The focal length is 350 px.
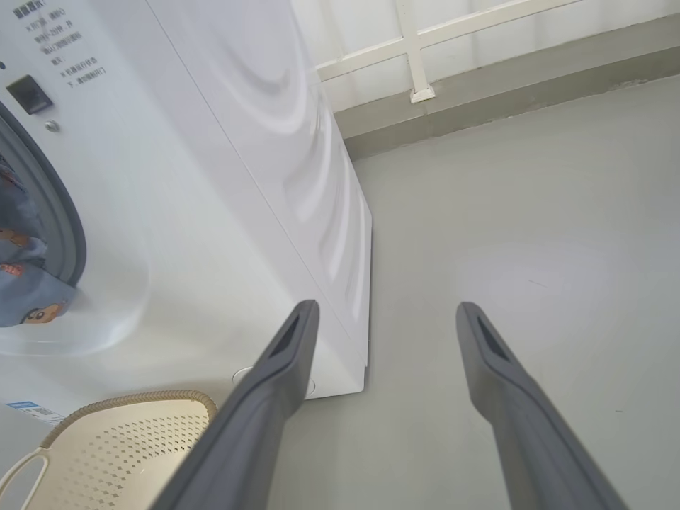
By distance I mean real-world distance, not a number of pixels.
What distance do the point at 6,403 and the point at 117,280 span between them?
1.374 ft

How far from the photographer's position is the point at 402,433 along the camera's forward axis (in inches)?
16.27

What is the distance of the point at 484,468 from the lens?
35.0 cm

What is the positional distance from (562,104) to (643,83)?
17.7 centimetres

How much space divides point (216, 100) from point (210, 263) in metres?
0.132

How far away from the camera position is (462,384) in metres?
0.424

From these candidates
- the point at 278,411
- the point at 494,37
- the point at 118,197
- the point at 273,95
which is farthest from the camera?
the point at 494,37

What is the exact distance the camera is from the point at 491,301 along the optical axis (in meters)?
0.491

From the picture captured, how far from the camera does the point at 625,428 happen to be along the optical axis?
31.9 centimetres

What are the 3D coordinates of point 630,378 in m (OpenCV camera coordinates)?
(0.320, 0.137, 0.345)

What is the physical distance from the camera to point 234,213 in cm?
27.5

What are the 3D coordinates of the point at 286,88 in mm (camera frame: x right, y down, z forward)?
(-60, -193, 410)

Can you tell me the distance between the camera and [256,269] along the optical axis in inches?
12.26

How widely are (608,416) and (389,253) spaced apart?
40.8 centimetres

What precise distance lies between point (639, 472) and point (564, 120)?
71.8 cm

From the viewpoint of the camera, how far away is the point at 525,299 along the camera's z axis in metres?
0.469

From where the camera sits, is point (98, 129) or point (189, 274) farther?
point (189, 274)

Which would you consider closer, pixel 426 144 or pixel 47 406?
pixel 47 406

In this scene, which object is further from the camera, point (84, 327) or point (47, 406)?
point (47, 406)

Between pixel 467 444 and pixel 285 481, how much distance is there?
226 mm

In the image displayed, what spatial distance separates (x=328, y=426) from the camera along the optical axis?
0.460 metres

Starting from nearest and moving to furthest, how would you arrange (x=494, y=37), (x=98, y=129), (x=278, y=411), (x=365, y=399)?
(x=278, y=411)
(x=98, y=129)
(x=365, y=399)
(x=494, y=37)

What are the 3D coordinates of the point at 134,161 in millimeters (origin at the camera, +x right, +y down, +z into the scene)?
(-139, -64, 252)
